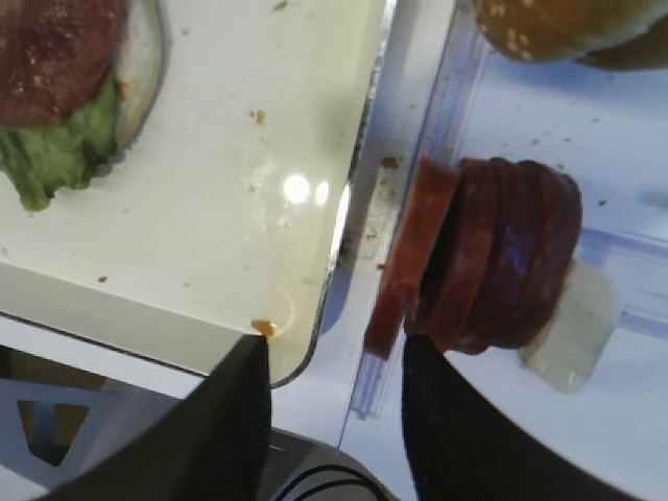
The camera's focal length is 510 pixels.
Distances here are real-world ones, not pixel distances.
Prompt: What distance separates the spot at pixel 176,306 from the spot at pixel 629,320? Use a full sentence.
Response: The distance from the spot at pixel 176,306 to the spot at pixel 629,320 is 190 millimeters.

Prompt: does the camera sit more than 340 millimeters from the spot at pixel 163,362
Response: No.

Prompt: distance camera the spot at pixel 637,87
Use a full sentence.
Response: The camera sees the spot at pixel 637,87 at a depth of 174 millimeters.

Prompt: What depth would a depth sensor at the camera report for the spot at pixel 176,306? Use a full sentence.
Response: The spot at pixel 176,306 has a depth from the camera of 233 millimeters.

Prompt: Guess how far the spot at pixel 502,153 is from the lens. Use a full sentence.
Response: In camera coordinates, the spot at pixel 502,153 has a depth of 189 millimeters.

